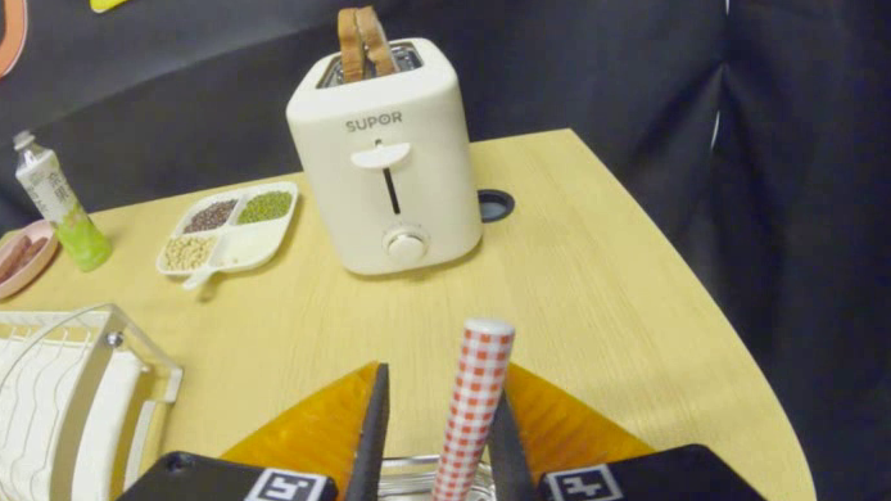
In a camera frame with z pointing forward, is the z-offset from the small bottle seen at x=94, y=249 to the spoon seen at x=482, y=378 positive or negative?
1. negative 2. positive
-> 1
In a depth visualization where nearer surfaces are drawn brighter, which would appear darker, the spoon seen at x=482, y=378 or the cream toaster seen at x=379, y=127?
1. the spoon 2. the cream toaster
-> 2
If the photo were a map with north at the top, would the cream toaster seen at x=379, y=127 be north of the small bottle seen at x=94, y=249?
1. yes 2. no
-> 1
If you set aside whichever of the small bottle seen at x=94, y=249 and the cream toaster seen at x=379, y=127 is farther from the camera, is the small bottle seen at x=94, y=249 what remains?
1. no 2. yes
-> 1
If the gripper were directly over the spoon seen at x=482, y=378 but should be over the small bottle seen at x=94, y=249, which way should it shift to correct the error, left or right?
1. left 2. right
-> 1
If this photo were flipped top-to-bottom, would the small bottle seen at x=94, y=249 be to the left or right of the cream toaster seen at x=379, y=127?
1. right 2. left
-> 2
